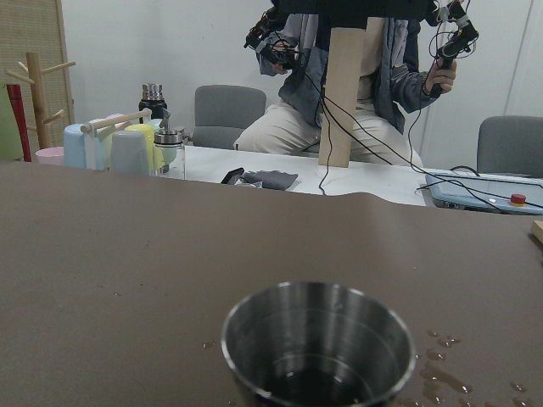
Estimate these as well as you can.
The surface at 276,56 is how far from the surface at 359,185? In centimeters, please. approximately 58.8 cm
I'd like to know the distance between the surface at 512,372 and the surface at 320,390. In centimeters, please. approximately 15.0 cm
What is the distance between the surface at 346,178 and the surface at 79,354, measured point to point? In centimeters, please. approximately 91.3 cm
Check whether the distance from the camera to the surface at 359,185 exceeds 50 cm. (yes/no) yes
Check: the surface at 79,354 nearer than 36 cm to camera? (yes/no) yes
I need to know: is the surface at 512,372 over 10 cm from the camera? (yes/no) yes
